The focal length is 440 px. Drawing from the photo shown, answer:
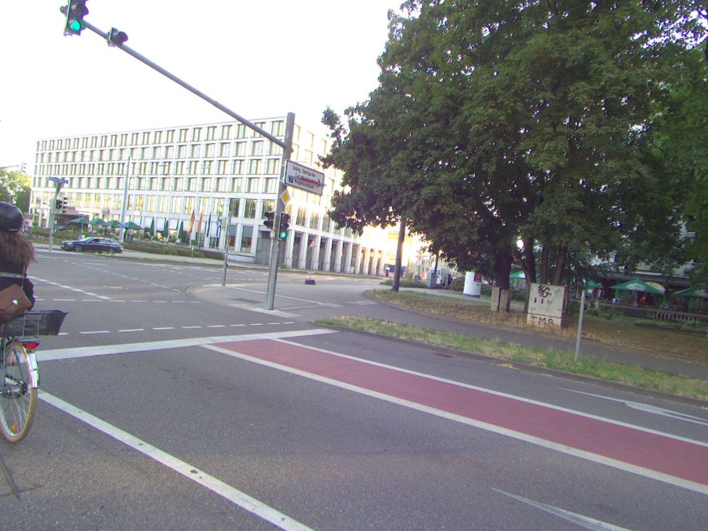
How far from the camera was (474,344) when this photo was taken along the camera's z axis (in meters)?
11.3

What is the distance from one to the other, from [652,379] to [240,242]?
68.3m

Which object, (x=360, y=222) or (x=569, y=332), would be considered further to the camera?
(x=360, y=222)

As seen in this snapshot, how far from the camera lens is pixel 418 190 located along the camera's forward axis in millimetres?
14478

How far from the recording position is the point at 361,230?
18702 mm

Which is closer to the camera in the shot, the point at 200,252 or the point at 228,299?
the point at 228,299

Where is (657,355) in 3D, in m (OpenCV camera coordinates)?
(9.06, 2.60, 13.14)

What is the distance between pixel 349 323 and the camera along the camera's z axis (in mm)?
13317

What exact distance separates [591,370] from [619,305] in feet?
104

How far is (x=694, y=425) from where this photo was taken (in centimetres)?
649

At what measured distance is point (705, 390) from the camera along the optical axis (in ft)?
28.4

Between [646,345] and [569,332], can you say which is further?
[569,332]

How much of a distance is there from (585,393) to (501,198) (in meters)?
8.04

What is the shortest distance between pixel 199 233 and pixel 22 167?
37.5m

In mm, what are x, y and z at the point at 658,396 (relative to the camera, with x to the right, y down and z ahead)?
(5801, 2400, 8373)

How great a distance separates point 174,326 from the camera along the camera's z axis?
9161mm

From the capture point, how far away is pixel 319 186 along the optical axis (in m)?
15.5

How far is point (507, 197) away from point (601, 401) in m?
8.28

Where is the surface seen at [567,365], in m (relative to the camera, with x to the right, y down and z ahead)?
(4.72, 2.14, 9.72)

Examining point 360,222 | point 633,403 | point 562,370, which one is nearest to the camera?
point 633,403

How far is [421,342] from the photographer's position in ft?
36.4

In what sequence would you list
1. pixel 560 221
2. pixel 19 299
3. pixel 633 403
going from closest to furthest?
pixel 19 299, pixel 633 403, pixel 560 221

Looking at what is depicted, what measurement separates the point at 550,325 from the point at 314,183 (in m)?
9.67
